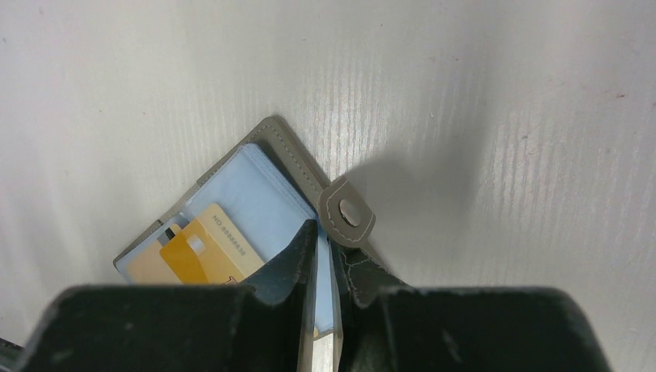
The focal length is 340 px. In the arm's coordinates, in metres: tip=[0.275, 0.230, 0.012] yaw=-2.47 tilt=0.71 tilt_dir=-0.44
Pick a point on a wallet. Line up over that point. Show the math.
Wallet: pixel (235, 218)
Going straight down, the gripper lands at: (329, 218)
Error right in the image ≈ -0.048 m
Error up in the image ≈ -0.004 m
Image right, in the arm's axes = (cos(yaw), sin(yaw)) = (cos(-2.47), sin(-2.47)) = (-0.783, -0.622)
Image up, in the arm's axes = (-sin(yaw), cos(yaw)) = (0.622, -0.783)
Move = error right × image right + error up × image up = -0.048 × (-0.783, -0.622) + (-0.004) × (0.622, -0.783) = (0.035, 0.033) m
Goal = tip + move = (0.275, 0.230) + (0.035, 0.033) = (0.310, 0.263) m
Length of the move = √(0.035² + 0.033²) = 0.048 m
Already lined up (within 0.02 m)? 0.048 ≥ 0.02, so no
